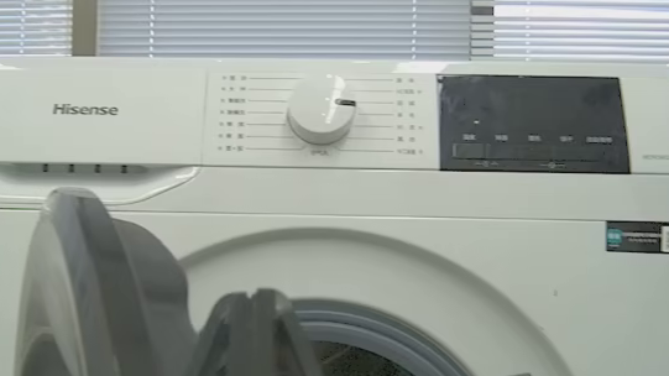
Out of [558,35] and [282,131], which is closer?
[282,131]

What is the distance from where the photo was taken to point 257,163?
48.2 centimetres

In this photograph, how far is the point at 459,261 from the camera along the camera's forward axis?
0.481 m

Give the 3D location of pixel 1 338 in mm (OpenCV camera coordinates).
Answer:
(-262, 120, 450)

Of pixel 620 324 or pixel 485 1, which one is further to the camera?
pixel 485 1

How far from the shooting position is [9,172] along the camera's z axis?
472 millimetres

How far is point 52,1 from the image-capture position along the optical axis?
126.6 cm

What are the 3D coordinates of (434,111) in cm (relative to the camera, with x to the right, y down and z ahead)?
(7.9, -6.0, 49.8)

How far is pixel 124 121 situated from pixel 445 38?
0.958 meters

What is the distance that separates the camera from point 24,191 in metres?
0.468

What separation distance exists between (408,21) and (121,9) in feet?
2.016

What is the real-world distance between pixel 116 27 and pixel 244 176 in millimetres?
952

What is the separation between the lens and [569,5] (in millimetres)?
1344

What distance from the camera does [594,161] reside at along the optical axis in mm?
497

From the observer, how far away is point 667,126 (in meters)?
0.507

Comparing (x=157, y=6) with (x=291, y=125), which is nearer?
(x=291, y=125)

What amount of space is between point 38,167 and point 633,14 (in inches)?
50.70
